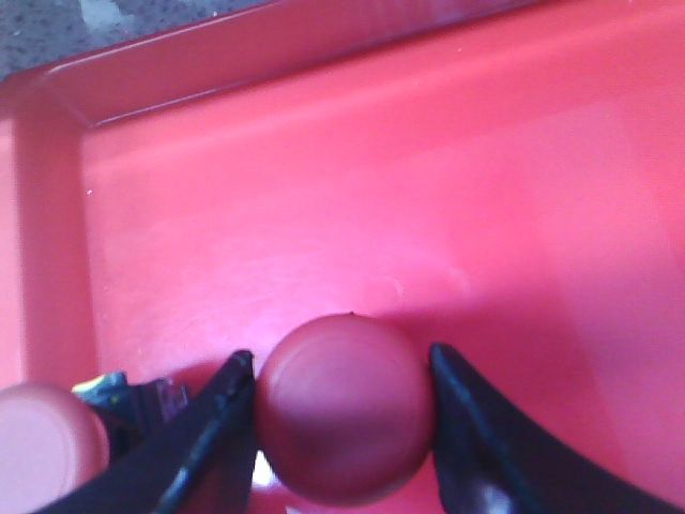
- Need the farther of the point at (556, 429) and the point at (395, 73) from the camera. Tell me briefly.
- The farther one is the point at (395, 73).
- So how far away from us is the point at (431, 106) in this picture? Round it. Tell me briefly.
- Estimated at 8 in.
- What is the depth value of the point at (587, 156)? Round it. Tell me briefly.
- Roughly 8 in from the viewpoint.
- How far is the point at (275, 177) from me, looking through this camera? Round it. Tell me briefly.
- Its depth is about 8 in.
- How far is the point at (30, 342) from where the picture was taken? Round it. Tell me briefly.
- The depth is 7 in.
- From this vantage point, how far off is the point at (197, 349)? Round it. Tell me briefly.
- About 8 in.
